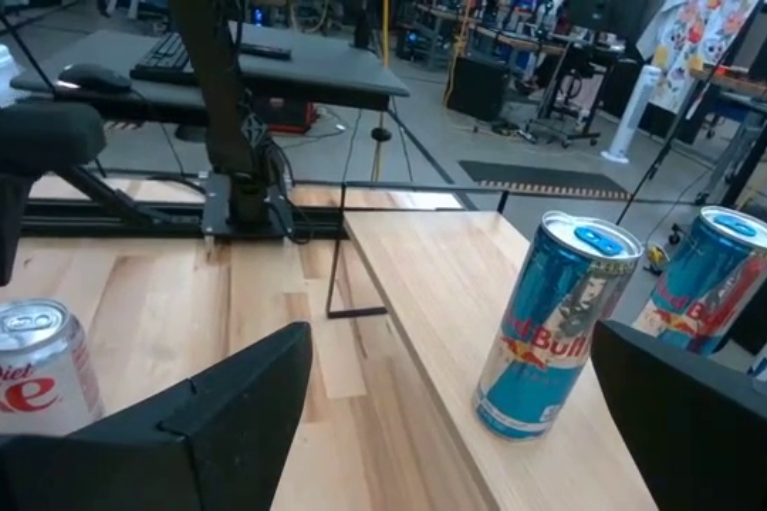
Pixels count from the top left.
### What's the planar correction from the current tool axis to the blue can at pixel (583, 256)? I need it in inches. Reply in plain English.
In the tool frame, pointing the fingers straight at the blue can at pixel (583, 256) calls for a shift of 2.8 in right and 0.8 in down.

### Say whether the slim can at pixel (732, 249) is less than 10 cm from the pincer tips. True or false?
false

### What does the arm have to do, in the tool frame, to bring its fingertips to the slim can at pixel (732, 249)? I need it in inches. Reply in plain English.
The hand-frame displacement from the fingertips to the slim can at pixel (732, 249) is 7.2 in right, 1.4 in down and 6.6 in forward.

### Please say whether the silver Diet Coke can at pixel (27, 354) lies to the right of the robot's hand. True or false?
false

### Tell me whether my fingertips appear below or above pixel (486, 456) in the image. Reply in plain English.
The fingertips appear above pixel (486, 456) in the image.

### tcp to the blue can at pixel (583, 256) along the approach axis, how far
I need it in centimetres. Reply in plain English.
The blue can at pixel (583, 256) lies ahead of the gripper tips, along the gripper axis, by 11.0 cm.

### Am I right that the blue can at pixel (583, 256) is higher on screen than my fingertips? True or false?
True.

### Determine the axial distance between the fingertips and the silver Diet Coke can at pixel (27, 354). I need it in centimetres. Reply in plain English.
Depth-wise, along the approach, the silver Diet Coke can at pixel (27, 354) lies in front of the fingers by 16.4 cm.

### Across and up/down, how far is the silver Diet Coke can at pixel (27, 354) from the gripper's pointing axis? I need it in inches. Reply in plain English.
Aligning the claw with the silver Diet Coke can at pixel (27, 354) in the end effector's frame takes 10.4 in left and 4.3 in down.

